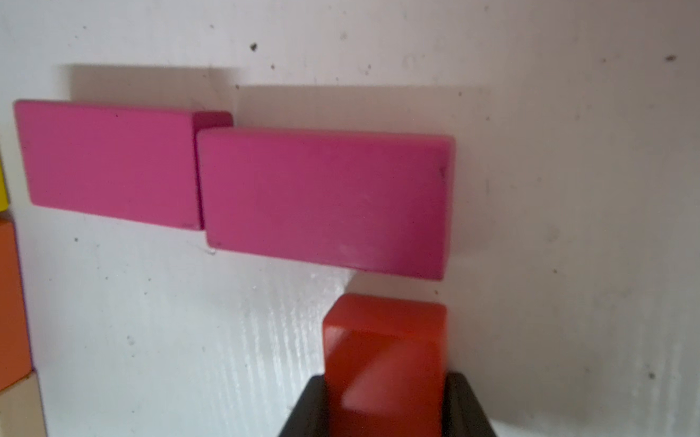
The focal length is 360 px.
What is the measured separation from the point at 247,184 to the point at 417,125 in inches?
1.71

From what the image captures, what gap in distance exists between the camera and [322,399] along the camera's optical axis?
9.0cm

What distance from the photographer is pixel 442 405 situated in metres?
0.091

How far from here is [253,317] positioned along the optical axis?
115 millimetres

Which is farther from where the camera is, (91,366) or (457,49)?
(91,366)

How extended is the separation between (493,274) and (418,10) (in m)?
0.063

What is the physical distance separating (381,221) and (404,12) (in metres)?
0.045

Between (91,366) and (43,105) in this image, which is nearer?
(43,105)

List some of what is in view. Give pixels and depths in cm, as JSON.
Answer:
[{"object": "red block", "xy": [385, 352], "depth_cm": 8.7}, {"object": "bar", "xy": [324, 199], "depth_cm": 8.3}]

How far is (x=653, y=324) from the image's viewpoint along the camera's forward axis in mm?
80

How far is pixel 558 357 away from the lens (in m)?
0.090

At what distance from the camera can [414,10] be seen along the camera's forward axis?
7.8 centimetres

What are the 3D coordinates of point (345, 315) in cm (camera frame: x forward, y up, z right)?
(9.2, -2.3, -0.1)

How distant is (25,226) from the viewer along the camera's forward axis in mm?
133

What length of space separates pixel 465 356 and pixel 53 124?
0.403 ft

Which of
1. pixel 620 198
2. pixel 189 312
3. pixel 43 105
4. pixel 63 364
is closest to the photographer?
pixel 620 198

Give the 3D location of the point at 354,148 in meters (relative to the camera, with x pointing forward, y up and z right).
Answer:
(0.078, 0.015, 0.001)

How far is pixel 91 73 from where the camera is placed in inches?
4.27
